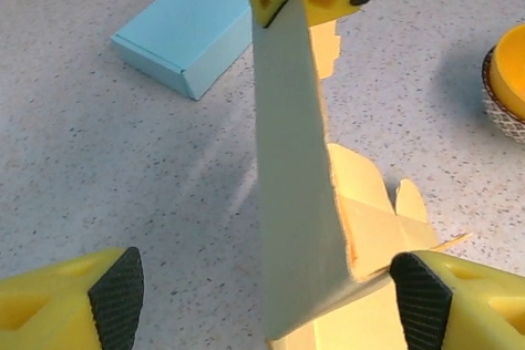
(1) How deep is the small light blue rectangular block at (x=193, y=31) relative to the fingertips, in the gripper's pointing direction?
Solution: Something like 14.9 in.
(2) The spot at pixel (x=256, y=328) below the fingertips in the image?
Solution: Yes.
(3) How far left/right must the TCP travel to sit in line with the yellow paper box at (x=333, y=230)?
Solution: My estimate is 0.5 in right.
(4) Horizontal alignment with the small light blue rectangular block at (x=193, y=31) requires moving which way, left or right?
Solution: Left for the small light blue rectangular block at (x=193, y=31).
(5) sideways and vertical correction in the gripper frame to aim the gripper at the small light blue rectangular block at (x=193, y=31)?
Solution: To center the small light blue rectangular block at (x=193, y=31) on the tool axis, the gripper moves 3.3 in left and 2.3 in down.
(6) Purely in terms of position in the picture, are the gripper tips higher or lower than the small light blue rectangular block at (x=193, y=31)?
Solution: The gripper tips are lower in the picture.
